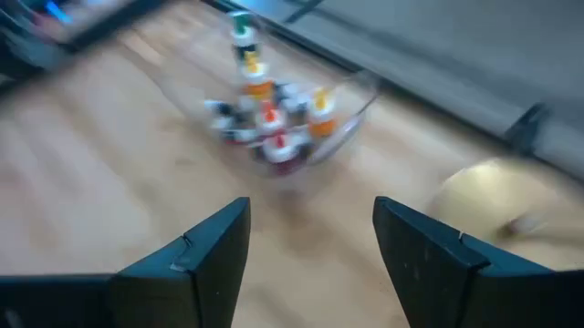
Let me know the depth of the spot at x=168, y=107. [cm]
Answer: The camera is 47.2 cm from the spot at x=168, y=107.
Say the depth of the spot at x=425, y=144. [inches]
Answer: 16.1 in.
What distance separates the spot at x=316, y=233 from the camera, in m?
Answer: The camera is 0.353 m from the spot at x=316, y=233.
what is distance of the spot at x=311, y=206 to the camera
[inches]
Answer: It's roughly 14.6 in from the lens.
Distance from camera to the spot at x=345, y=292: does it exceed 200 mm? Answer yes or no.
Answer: yes
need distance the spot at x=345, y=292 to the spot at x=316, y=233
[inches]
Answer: Straight line: 2.8 in.
